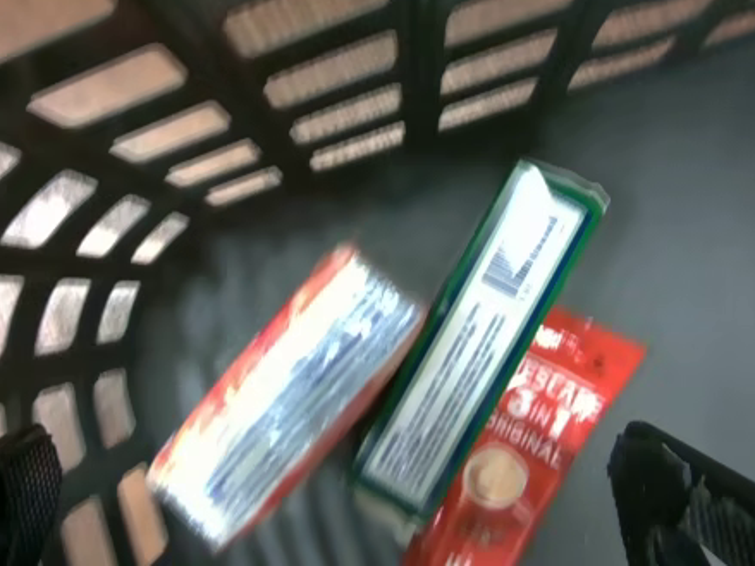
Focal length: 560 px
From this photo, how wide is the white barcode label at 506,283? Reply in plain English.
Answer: It's about 1.7 cm across.
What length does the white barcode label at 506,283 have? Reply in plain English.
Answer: Maybe 8.3 cm.
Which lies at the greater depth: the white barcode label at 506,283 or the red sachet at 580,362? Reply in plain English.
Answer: I think the red sachet.
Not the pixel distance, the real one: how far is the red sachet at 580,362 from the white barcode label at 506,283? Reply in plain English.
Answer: Best guess: 4.3 cm.
